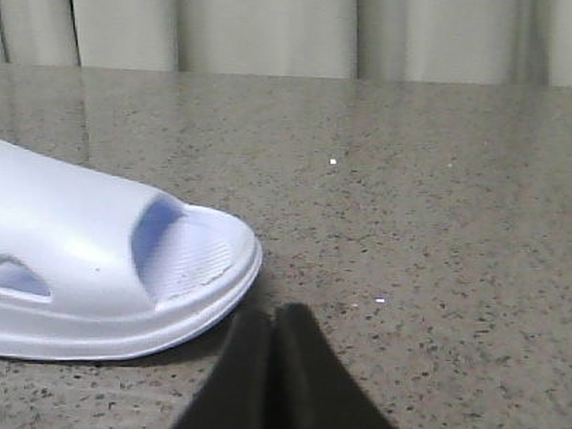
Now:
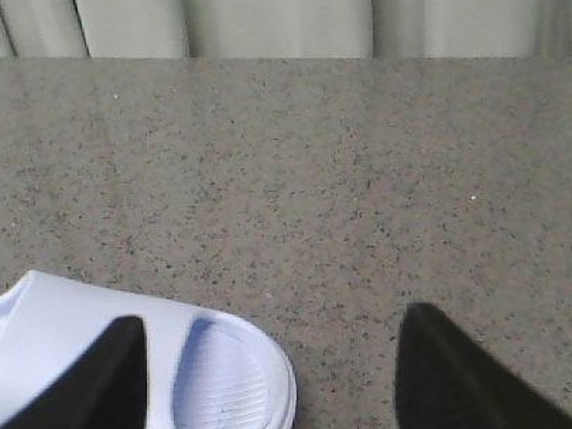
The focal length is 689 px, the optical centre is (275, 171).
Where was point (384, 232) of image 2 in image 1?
[361, 183]
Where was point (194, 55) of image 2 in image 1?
[183, 70]
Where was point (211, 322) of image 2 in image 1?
[178, 214]
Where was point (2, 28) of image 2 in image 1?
out of view
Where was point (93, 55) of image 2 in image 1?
[85, 65]
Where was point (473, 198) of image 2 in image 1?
[450, 166]
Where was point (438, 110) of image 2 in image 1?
[417, 112]
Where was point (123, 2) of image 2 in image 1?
[120, 14]
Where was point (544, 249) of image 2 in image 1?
[520, 199]
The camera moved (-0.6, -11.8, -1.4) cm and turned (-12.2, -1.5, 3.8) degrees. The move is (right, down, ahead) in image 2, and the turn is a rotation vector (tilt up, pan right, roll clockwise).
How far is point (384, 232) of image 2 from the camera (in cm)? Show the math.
In image 1: (361, 183)
Lens distortion: small
Without the rotation = (361, 183) rotated by (12.2, 1.5, -3.8) degrees = (377, 28)
Shift in y = 28 - 232 = -204 px
Pixels from centre = 28 - 171 = -143 px
Depth = (focal length * move down - pixels from centre * move ahead) / shift = (689 * (-11.8) - (-143) * (-1.4)) / (-204) = (-8130.2 - 200.2) / (-204) = -8330.4 / (-204) = 40.8 cm
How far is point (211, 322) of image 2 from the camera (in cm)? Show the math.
In image 1: (178, 214)
Lens distortion: small
Without the rotation = (178, 214) rotated by (12.2, 1.5, -3.8) degrees = (194, 72)
Shift in y = 72 - 322 = -250 px
Pixels from centre = 72 - 171 = -99 px
Depth = (focal length * move down - pixels from centre * move ahead) / shift = (689 * (-11.8) - (-99) * (-1.4)) / (-250) = (-8130.2 - 138.6) / (-250) = -8268.8 / (-250) = 33.1 cm
